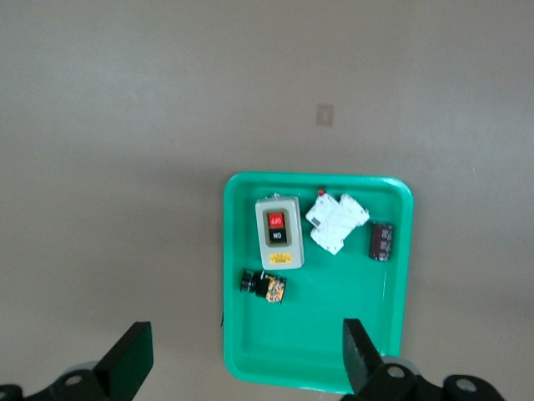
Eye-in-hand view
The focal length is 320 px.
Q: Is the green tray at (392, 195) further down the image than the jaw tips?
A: no
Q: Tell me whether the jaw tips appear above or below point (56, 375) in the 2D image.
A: above
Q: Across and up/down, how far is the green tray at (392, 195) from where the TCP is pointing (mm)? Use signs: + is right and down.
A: +179, -49
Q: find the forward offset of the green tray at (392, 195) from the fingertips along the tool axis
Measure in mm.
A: 286
